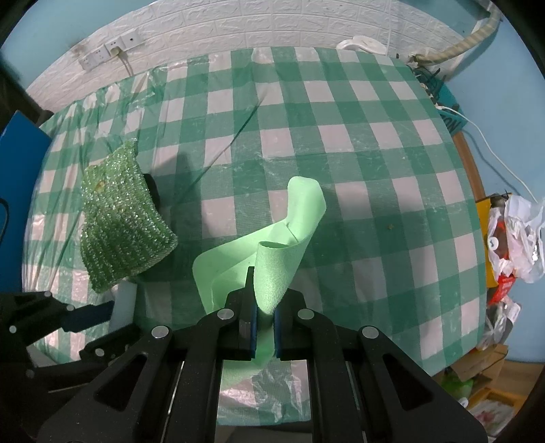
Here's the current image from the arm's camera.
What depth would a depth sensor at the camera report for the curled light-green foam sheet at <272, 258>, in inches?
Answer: 3.7 in.
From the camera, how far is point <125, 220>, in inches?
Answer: 5.0 in.
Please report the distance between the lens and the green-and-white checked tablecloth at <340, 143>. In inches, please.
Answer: 7.4 in.
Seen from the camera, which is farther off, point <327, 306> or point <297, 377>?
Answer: Point <327, 306>.
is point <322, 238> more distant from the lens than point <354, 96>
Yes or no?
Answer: No.
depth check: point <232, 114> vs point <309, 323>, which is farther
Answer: Point <232, 114>.
